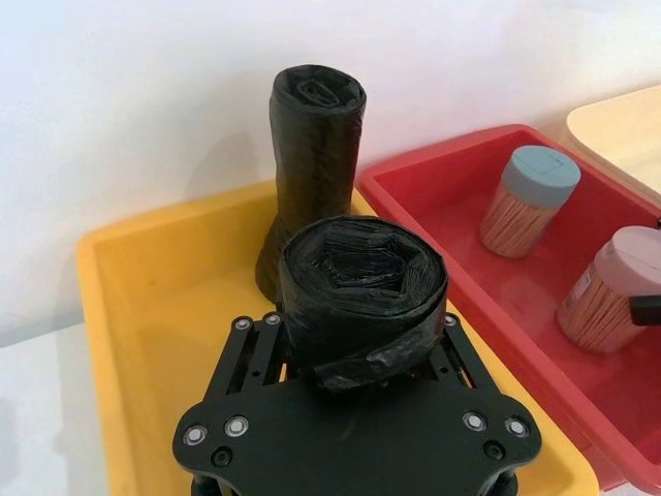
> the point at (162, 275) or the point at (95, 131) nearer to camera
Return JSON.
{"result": "point at (95, 131)"}
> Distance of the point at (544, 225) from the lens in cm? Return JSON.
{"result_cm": 32.3}
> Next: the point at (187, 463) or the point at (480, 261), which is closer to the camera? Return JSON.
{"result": "point at (187, 463)"}
